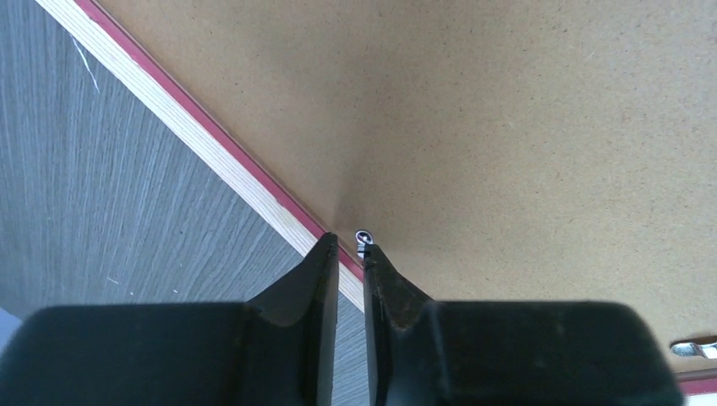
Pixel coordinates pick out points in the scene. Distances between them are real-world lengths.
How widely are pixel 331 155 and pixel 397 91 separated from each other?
1.44 inches

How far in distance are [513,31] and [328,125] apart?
6.5 cm

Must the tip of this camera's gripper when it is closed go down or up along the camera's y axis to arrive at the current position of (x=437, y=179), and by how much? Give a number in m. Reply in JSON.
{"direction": "up", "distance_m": 0.027}

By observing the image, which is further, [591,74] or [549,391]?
[591,74]

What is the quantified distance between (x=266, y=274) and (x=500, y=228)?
13.7 cm

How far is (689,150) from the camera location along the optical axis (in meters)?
0.099

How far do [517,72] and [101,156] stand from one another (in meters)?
0.215

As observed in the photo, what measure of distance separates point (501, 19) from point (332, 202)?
0.289 feet

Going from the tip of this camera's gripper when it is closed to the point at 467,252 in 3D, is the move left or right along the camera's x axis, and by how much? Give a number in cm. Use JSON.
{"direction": "right", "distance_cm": 4.6}

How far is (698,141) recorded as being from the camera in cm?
9.7

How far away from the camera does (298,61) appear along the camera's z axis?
0.120m

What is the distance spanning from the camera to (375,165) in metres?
0.135

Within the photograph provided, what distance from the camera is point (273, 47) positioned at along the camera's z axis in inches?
4.73

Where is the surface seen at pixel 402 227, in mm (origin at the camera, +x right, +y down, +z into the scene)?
(18, 10, 148)

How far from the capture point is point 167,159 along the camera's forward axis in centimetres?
18.6

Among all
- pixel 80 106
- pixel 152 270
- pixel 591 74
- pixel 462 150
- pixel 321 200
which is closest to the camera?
pixel 591 74

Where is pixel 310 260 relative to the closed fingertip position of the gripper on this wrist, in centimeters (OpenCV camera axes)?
(-1.2, 0.0, -3.2)

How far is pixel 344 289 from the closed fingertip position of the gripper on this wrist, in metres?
0.029

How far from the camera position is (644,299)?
0.131m

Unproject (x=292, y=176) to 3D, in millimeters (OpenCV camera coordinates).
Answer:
(-27, -11, 150)

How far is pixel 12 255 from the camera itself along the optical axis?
32.5 centimetres

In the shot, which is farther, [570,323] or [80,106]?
[80,106]

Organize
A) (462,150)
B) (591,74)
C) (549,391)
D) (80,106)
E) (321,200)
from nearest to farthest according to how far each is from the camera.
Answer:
(549,391)
(591,74)
(462,150)
(321,200)
(80,106)

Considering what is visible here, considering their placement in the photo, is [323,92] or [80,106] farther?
[80,106]

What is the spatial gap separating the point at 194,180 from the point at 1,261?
30.5 cm

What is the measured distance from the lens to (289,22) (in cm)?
11.4

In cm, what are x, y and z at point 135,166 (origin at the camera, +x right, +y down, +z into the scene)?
(-12.1, -2.0, 19.8)
